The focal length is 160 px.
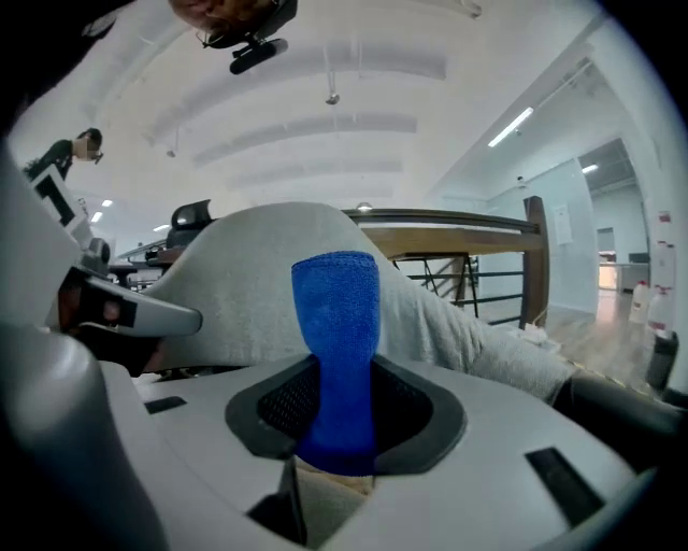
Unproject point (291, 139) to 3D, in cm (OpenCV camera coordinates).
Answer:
(-118.4, -293.2, 285.9)

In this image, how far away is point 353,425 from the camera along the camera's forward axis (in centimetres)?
8.3

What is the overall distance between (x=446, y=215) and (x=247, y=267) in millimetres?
1053

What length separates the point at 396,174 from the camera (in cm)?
424.1

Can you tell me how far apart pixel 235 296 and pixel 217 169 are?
5.082 m

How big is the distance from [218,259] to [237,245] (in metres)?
0.037

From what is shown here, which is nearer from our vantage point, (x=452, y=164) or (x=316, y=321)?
(x=316, y=321)

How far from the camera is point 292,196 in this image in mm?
5003

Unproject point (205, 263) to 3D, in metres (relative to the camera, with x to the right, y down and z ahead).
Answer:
(-0.224, -0.017, 0.213)

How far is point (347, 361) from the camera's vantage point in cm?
8.5

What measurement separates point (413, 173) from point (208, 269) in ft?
13.791

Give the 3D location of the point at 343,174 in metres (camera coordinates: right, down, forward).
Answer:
(-0.079, -2.835, 4.247)

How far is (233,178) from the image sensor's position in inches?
141.37

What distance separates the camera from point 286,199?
512.3 cm

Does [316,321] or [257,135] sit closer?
[316,321]

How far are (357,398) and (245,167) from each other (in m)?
5.070

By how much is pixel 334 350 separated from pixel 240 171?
17.002ft

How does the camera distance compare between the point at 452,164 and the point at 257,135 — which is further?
the point at 257,135

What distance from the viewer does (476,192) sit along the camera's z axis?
289.8 cm

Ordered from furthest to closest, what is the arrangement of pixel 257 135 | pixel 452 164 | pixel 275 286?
pixel 257 135 → pixel 452 164 → pixel 275 286

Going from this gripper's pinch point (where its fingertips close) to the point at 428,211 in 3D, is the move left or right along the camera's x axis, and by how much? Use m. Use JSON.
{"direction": "right", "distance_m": 0.496}

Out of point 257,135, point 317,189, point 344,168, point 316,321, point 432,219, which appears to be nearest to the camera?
point 316,321

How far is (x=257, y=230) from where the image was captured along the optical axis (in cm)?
23.4

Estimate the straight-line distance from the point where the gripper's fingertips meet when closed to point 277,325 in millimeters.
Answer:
126

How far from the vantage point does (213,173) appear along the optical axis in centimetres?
318.0

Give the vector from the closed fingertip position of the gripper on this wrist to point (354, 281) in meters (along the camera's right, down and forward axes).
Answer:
(0.012, -0.049, -0.010)

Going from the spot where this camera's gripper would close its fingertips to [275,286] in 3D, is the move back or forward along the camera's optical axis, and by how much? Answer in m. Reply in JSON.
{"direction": "forward", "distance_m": 0.106}
